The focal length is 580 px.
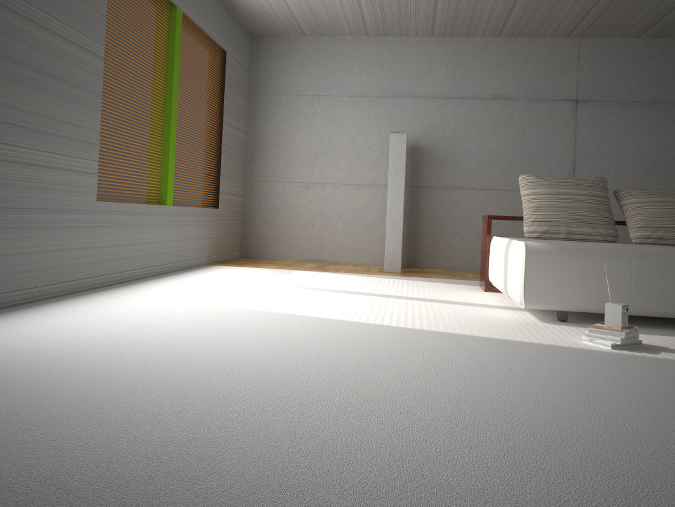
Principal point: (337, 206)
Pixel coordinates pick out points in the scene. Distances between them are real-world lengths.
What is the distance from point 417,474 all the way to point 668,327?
3.17 m

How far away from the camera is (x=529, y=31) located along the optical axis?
753 cm

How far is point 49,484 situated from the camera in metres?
1.31

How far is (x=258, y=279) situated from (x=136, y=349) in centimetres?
298

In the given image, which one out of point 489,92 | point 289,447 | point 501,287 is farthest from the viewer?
point 489,92

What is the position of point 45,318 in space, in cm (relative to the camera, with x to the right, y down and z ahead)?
(-160, 61, 320)

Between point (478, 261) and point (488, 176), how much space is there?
114 cm

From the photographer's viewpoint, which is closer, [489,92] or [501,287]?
[501,287]

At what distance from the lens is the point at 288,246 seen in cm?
812

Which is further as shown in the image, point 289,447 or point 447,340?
point 447,340

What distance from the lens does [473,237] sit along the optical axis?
7.81 metres

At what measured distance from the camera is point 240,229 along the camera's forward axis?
8117 mm

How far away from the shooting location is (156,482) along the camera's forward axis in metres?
1.34

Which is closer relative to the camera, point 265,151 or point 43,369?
point 43,369

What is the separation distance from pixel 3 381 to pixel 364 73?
6.67 m

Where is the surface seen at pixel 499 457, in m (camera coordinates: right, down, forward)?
(0.44, 0.68, 1.58)

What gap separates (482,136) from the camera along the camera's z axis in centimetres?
783

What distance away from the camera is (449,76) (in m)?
7.90

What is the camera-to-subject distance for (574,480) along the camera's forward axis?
1460 mm

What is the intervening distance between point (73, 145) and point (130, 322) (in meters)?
1.52

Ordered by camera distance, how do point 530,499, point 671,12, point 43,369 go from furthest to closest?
1. point 671,12
2. point 43,369
3. point 530,499

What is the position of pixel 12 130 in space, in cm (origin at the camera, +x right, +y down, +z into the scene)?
(-191, -45, 343)

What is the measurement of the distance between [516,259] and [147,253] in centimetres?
320
